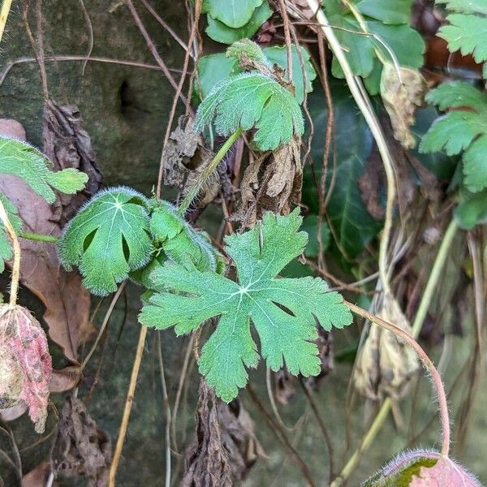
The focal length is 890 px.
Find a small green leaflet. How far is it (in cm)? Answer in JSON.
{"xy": [248, 303], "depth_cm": 25.2}
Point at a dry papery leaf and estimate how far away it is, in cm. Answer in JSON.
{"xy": [68, 155], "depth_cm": 27.3}
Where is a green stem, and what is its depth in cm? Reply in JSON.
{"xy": [415, 334], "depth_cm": 33.2}
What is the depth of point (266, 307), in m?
0.251
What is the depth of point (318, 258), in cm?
31.4
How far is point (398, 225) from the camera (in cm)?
32.2
